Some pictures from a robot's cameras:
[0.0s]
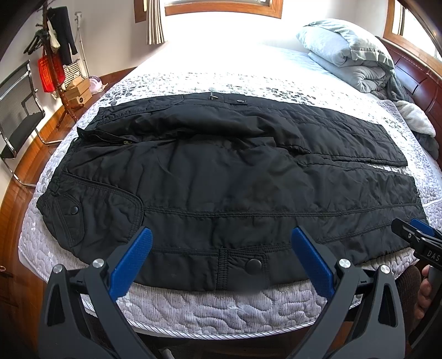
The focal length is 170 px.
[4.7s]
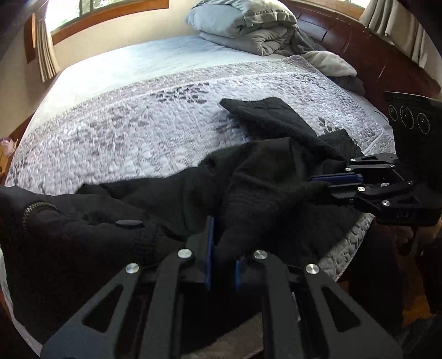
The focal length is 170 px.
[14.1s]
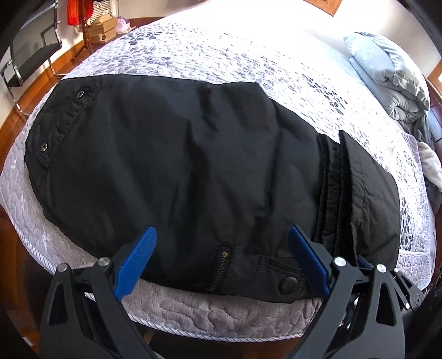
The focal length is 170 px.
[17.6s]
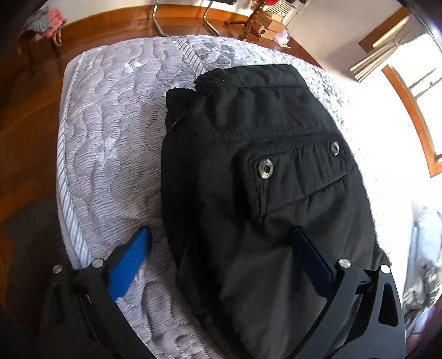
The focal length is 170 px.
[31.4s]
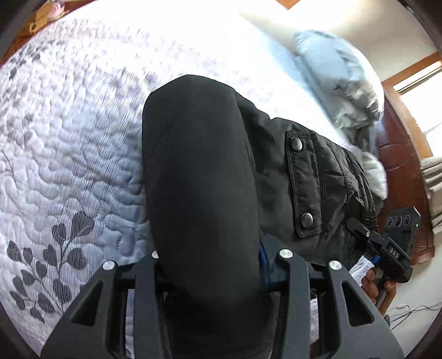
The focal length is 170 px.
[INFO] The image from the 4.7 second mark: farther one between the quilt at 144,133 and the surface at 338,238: quilt at 144,133
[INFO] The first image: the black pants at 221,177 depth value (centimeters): 23.3
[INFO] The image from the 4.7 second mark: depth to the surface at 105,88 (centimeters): 46.3
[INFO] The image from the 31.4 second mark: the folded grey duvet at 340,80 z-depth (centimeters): 61.3
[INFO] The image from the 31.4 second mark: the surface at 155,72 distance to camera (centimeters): 24.0
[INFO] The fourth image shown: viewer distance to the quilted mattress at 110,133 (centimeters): 11.6
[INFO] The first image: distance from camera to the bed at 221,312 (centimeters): 14.6
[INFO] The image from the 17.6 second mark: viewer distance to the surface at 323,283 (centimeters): 5.9
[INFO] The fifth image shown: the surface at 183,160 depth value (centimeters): 10.2
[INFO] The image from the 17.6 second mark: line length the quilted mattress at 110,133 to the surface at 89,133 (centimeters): 2.2
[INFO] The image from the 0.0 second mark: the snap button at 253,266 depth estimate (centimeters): 16.9
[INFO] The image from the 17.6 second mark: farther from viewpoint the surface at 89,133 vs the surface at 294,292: surface at 89,133
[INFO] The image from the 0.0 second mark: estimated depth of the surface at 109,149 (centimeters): 24.5
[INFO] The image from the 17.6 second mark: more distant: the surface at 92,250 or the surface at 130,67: surface at 130,67
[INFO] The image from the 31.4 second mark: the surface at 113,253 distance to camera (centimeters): 12.9
